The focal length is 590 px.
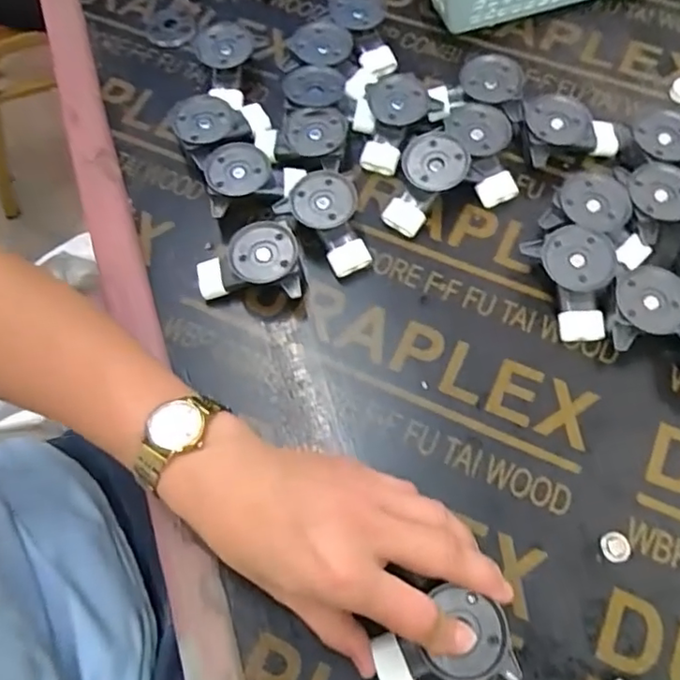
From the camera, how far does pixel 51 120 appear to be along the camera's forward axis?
1.17 meters

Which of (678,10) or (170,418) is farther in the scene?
(678,10)

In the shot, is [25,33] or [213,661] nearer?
[213,661]

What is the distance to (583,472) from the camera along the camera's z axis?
1.092 ft

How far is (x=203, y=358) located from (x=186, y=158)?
0.519 feet

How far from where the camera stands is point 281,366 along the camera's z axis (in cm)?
36.4

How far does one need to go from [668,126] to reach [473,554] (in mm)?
309

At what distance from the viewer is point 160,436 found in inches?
11.07

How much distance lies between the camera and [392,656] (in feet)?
0.95

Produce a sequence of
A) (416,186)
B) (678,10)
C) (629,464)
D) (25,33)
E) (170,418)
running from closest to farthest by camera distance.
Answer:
1. (170,418)
2. (629,464)
3. (416,186)
4. (678,10)
5. (25,33)

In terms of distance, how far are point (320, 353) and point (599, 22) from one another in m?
0.36

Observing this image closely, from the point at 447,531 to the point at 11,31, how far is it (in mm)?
1054

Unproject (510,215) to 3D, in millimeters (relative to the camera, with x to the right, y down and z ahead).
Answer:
(118, -85, 402)

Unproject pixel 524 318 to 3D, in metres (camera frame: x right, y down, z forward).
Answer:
(0.118, -0.013, 0.372)

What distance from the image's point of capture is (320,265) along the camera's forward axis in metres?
0.40

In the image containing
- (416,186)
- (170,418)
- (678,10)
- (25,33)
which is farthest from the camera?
(25,33)

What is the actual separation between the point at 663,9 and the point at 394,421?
41.2 centimetres

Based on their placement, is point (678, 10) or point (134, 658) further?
point (678, 10)

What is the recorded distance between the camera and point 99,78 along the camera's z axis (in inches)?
18.29

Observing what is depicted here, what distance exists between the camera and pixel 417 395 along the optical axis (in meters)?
0.35

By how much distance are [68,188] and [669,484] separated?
4.202 ft

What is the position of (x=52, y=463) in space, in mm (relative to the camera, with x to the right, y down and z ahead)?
(-233, 100, 475)

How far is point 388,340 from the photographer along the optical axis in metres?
0.37
